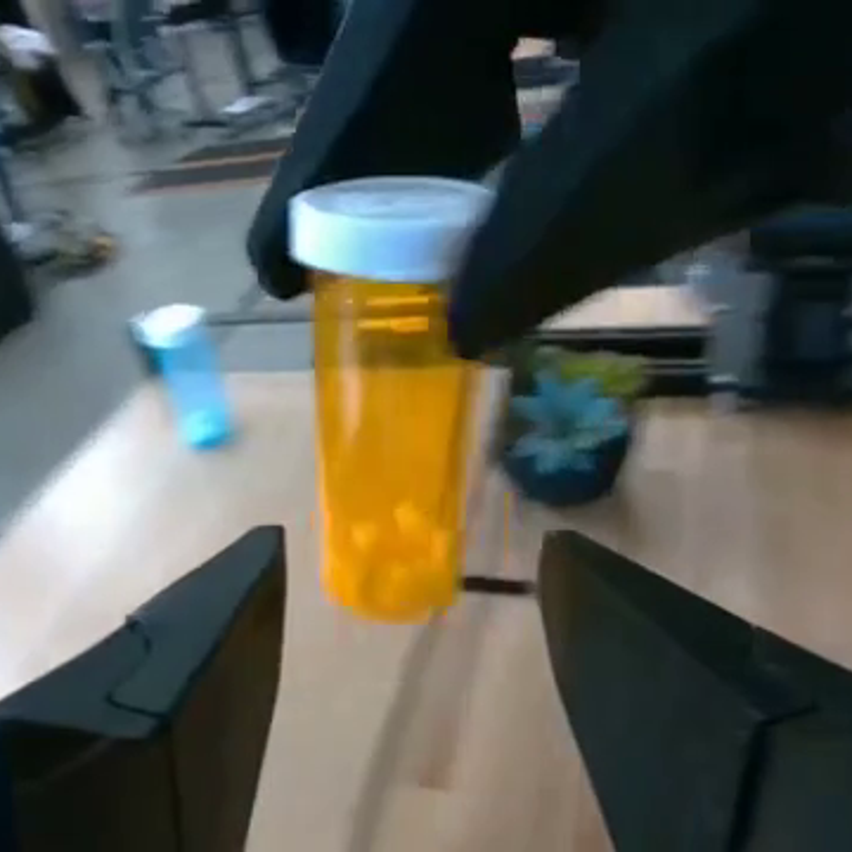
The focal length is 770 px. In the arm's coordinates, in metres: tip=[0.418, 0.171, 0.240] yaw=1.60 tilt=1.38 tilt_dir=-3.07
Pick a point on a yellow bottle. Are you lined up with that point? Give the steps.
Yellow bottle: at (403, 412)
Spot straight below the gripper: below the picture
Offset right in the picture ≈ 0.000 m
Offset up in the picture ≈ 0.019 m
Picture right, in the arm's axes = (cos(yaw), sin(yaw)) = (cos(1.60), sin(1.60)) = (-0.029, 1.000)
Picture up, in the arm's axes = (-sin(yaw), cos(yaw)) = (-1.000, -0.029)
Move = offset right × picture right + offset up × picture up = 0.000 × (-0.029, 1.000) + 0.019 × (-1.000, -0.029) = (-0.019, -0.001) m
Target = tip + move = (0.418, 0.171) + (-0.019, -0.001) = (0.399, 0.170) m
Length of the move = √((-0.019)² + (-0.001)²) = 0.019 m
Lined up (within 0.02 m)? 0.019 < 0.02, so yes
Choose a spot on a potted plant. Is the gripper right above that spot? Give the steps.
Potted plant: at (571, 401)
Spot straight below the gripper: below the picture
Offset right in the picture ≈ 0.077 m
Offset up in the picture ≈ 0.291 m
Picture right, in the arm's axes = (cos(yaw), sin(yaw)) = (cos(1.60), sin(1.60)) = (-0.029, 1.000)
Picture up, in the arm's axes = (-sin(yaw), cos(yaw)) = (-1.000, -0.029)
Move = offset right × picture right + offset up × picture up = 0.077 × (-0.029, 1.000) + 0.291 × (-1.000, -0.029) = (-0.293, 0.069) m
Target = tip + move = (0.418, 0.171) + (-0.293, 0.069) = (0.125, 0.240) m
Length of the move = √((-0.293)² + 0.069²) = 0.301 m
Lined up (within 0.02 m)? 0.301 ≥ 0.02, so no
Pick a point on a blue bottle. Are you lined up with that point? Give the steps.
Blue bottle: at (171, 330)
Spot straight below the gripper: below the picture
Offset right in the picture ≈ -0.103 m
Offset up in the picture ≈ 0.224 m
Picture right, in the arm's axes = (cos(yaw), sin(yaw)) = (cos(1.60), sin(1.60)) = (-0.029, 1.000)
Picture up, in the arm's axes = (-sin(yaw), cos(yaw)) = (-1.000, -0.029)
Move = offset right × picture right + offset up × picture up = -0.103 × (-0.029, 1.000) + 0.224 × (-1.000, -0.029) = (-0.221, -0.109) m
Target = tip + move = (0.418, 0.171) + (-0.221, -0.109) = (0.197, 0.062) m
Length of the move = √((-0.221)² + (-0.109)²) = 0.246 m
Lined up (within 0.02 m)? 0.246 ≥ 0.02, so no
